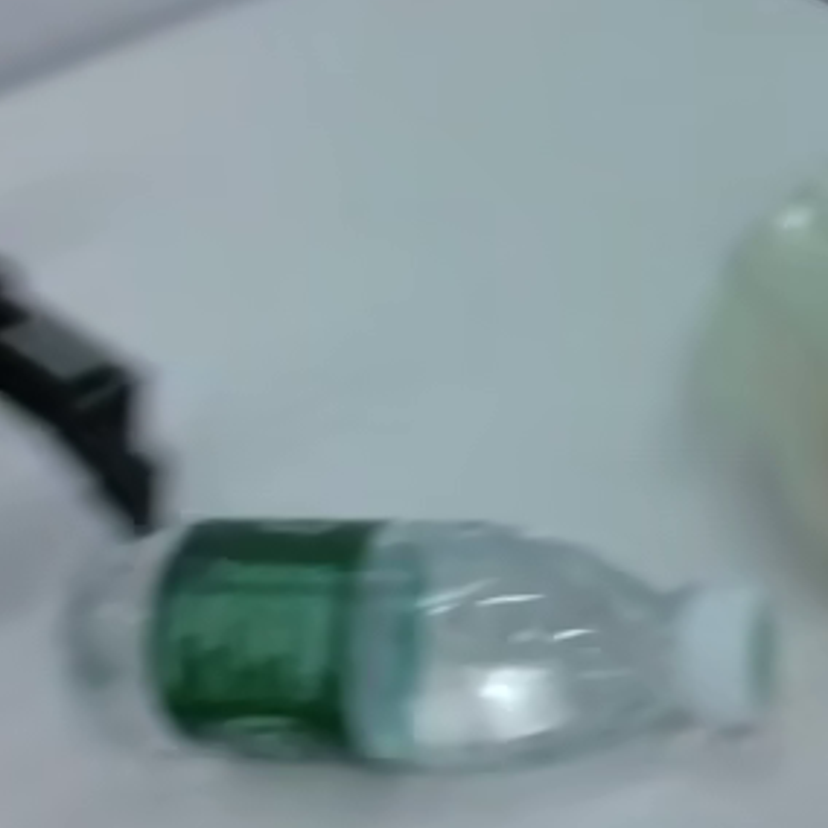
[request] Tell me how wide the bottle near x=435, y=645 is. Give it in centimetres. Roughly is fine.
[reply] 6 centimetres
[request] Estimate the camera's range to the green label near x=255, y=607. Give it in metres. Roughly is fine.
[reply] 0.43 metres
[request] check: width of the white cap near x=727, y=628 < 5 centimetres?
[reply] yep
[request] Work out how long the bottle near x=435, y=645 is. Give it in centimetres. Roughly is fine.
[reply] 18 centimetres
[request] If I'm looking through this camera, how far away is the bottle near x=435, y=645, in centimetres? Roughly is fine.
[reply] 42 centimetres
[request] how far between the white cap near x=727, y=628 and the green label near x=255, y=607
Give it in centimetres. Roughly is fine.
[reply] 11 centimetres
